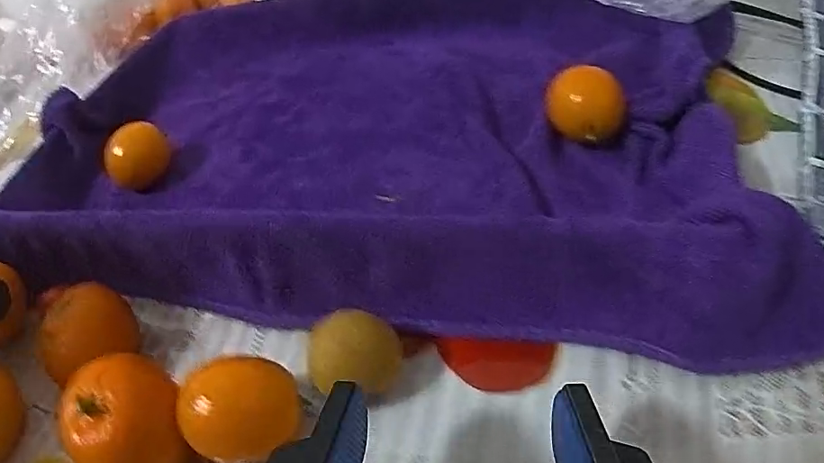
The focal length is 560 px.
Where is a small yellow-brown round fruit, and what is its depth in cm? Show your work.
Pixel: (350, 344)
Edges: (308, 350), (402, 352)
Size in pixels = √((402 − 308)² + (352 − 350)²) = 94 px
Real size ≈ 2.7 cm
Depth = focal length × real size ÷ size in pixels = 560 × 2.7 ÷ 94 = 16.1 cm
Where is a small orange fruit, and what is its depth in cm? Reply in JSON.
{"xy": [240, 409], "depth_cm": 13.4}
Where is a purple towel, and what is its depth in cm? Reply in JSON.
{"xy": [366, 145], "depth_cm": 24.1}
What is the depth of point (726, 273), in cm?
13.5
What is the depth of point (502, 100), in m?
0.25
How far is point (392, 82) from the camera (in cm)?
27.7
